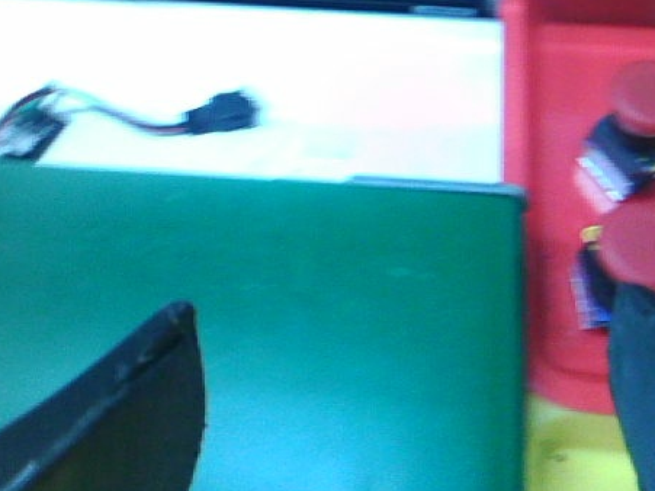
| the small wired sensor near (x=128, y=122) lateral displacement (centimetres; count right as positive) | -16.3 |
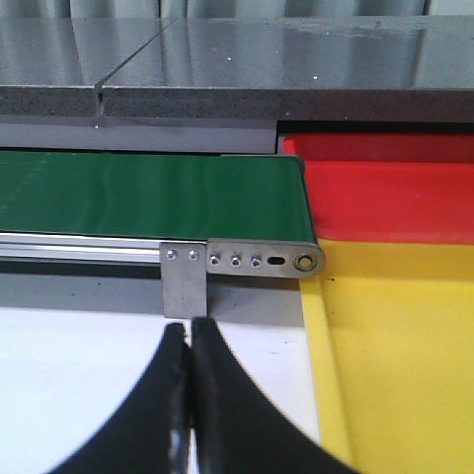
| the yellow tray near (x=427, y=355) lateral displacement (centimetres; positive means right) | 15.8 |
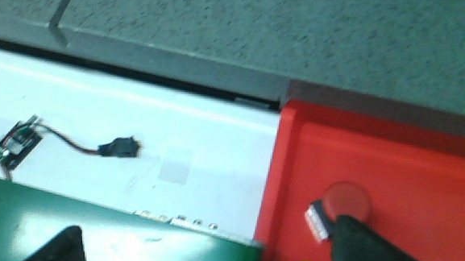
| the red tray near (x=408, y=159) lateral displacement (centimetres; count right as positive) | 20.2 |
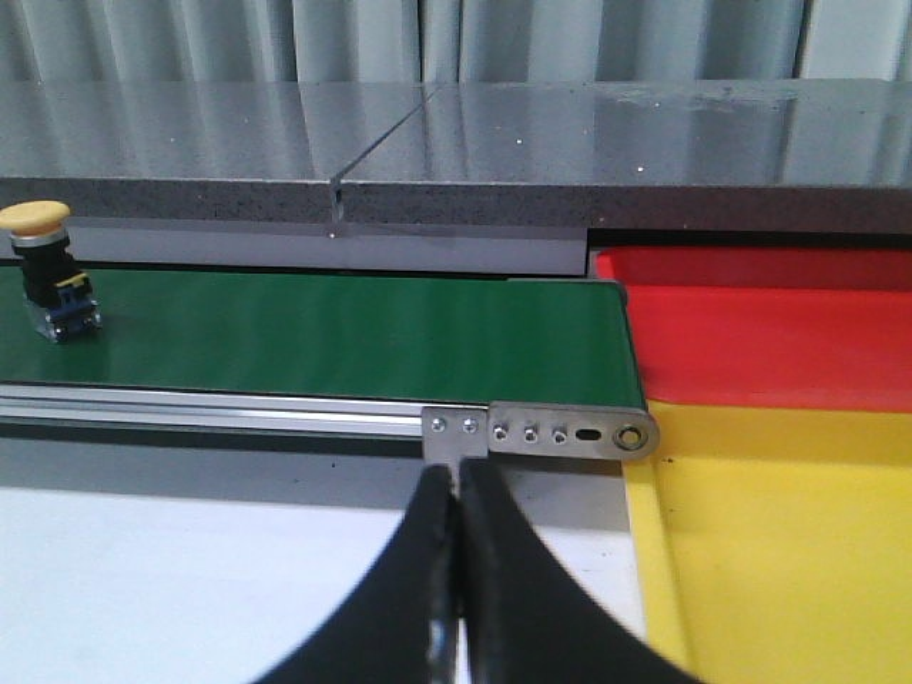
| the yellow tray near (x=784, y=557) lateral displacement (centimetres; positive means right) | 15.4 |
